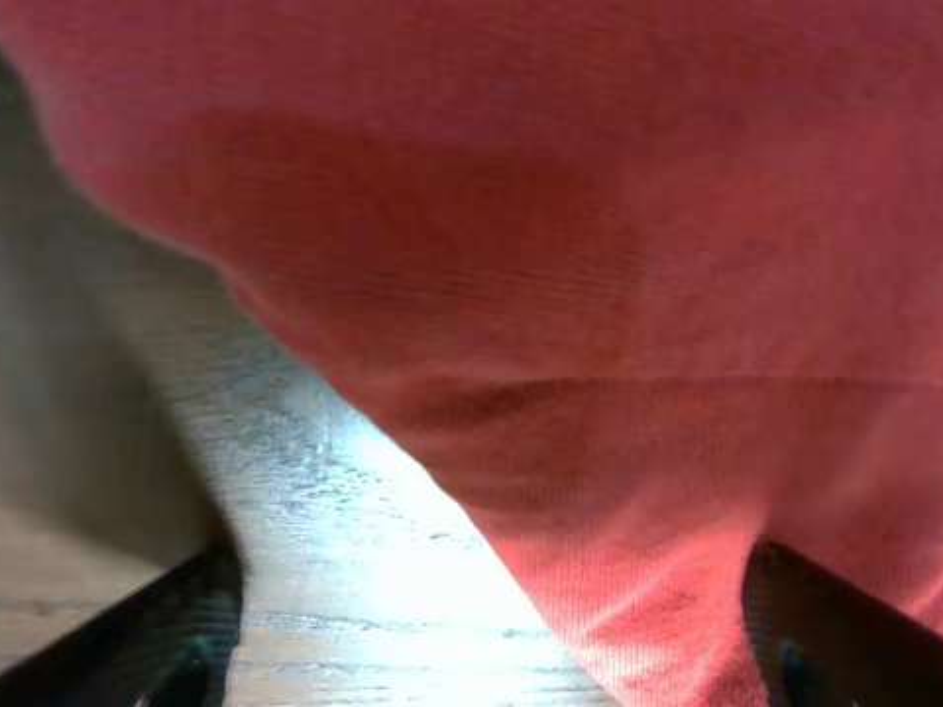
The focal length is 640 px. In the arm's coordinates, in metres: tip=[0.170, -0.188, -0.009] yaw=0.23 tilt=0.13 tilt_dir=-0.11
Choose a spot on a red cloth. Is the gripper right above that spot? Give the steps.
Red cloth: at (678, 246)
Going straight down, the gripper lands at: (483, 557)
Error right in the image: about 0.022 m
Error up in the image: about 0.051 m
Image right, in the arm's axes = (cos(yaw), sin(yaw)) = (cos(0.23), sin(0.23)) = (0.974, 0.228)
Image up, in the arm's axes = (-sin(yaw), cos(yaw)) = (-0.228, 0.974)
Move = error right * image right + error up * image up = 0.022 * (0.974, 0.228) + 0.051 * (-0.228, 0.974) = (0.010, 0.055) m
Goal = tip + move = (0.170, -0.188) + (0.010, 0.055) = (0.180, -0.133) m
Length of the move = sqrt(0.010^2 + 0.055^2) = 0.056 m
Lined up (within 0.02 m)? 0.056 >= 0.02, so no
